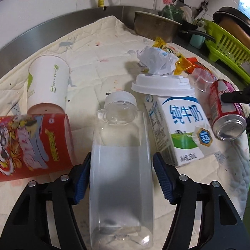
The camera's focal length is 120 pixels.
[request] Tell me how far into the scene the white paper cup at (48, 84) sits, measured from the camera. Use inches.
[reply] 4.3 inches.
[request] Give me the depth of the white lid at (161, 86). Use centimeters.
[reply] 12.9 centimeters.
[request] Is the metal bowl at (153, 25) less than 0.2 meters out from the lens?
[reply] Nope.
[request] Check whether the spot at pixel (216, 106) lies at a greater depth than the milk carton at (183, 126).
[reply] Yep.
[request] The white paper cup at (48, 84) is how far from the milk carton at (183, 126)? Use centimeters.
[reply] 15.5 centimeters.
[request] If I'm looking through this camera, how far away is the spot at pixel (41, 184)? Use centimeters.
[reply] 6.4 centimeters.
